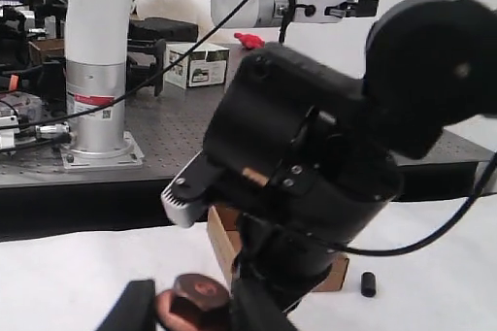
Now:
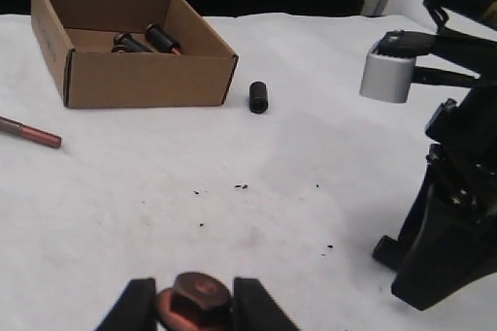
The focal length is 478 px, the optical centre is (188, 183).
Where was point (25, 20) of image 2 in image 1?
[202, 227]
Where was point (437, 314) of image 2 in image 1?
out of view
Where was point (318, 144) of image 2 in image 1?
[419, 324]
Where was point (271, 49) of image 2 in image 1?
[382, 237]
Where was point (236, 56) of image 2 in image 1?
[347, 259]
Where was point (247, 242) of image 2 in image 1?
out of view
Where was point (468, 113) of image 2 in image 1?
moved
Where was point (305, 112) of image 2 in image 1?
[409, 295]
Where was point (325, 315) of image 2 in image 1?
out of view
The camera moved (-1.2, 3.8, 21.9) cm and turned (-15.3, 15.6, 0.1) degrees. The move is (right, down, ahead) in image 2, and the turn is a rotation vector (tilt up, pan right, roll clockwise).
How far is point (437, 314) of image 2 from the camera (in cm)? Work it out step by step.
In image 1: out of view, so can't triangulate
Depth ≈ 30.5 cm
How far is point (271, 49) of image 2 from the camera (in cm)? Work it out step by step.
In image 1: (382, 237)
Lens distortion: small
Without the rotation = (382, 237) rotated by (15.3, -15.6, -0.1) degrees = (242, 108)
Shift in y = 108 - 49 = 59 px
Pixels from centre = 108 - 183 = -75 px
Depth = (focal length × move down - pixels from centre × move ahead) / shift = (478 × 3.8 - (-75) × 21.9) / 59 = (1816.4 - (-1642.5)) / 59 = 3458.9 / 59 = 58.6 cm
